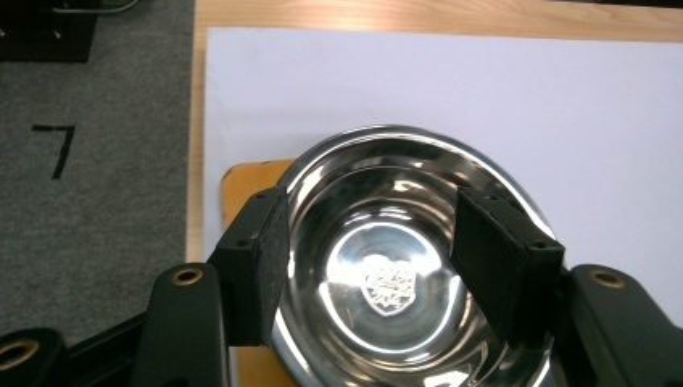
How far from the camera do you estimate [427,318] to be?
0.177 m

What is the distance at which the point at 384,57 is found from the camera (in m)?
0.275

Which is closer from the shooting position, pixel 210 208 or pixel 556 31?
pixel 210 208

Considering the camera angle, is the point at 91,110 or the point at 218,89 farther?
the point at 91,110

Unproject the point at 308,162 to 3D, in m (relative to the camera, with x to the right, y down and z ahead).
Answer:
(-0.015, -0.014, 0.156)

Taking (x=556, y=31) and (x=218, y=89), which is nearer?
(x=218, y=89)

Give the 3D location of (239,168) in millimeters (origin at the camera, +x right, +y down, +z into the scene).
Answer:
(-60, -15, 205)

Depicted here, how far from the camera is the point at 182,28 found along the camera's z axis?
1.199 m

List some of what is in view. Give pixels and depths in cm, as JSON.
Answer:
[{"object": "steel bowl", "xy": [403, 260], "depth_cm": 18.7}]

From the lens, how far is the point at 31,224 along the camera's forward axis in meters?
0.845

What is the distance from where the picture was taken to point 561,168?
0.255m

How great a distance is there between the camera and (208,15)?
0.956 feet

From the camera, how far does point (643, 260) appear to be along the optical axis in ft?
0.757

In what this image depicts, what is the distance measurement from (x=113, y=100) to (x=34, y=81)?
0.231 m

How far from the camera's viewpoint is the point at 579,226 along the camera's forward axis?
23.4 cm

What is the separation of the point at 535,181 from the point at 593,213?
0.045 meters

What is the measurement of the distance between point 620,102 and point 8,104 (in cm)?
136.6

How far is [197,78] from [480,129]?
0.212m
